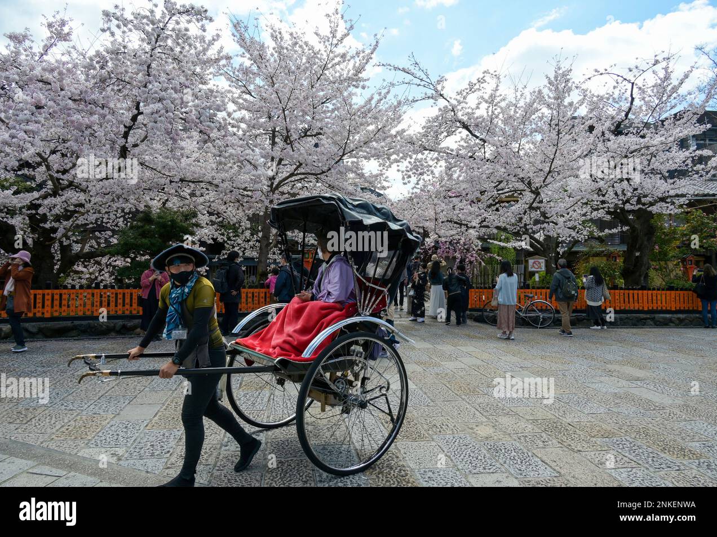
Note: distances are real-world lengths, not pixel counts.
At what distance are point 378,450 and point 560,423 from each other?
1.94 meters

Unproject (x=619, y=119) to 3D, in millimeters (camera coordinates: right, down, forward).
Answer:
(8078, -4628, 13528)

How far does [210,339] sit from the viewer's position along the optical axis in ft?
10.1

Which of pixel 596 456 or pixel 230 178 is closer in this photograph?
pixel 596 456

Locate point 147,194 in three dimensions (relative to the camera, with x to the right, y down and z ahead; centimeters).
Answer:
(-493, -173, 1018)

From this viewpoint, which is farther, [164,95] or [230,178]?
[230,178]

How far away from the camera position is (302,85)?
10629 mm

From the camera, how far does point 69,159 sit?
9.24m

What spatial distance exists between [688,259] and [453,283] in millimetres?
17476

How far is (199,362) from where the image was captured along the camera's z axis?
289 centimetres

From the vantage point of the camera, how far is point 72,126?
8283 mm

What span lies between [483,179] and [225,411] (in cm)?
1150

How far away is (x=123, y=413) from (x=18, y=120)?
6.56 metres

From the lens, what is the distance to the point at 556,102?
40.2 ft

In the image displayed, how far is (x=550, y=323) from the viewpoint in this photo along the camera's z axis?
11.9 meters

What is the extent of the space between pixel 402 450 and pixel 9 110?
932 centimetres

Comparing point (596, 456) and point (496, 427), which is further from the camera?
point (496, 427)

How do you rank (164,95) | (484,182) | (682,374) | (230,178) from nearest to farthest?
(682,374) < (164,95) < (230,178) < (484,182)

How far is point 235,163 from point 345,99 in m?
3.24

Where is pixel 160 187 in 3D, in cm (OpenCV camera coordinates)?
(-463, -191, 1021)

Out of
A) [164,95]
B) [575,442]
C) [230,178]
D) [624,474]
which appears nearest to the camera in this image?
[624,474]

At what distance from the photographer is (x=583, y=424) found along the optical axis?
13.2 ft

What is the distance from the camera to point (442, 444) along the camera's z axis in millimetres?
3514
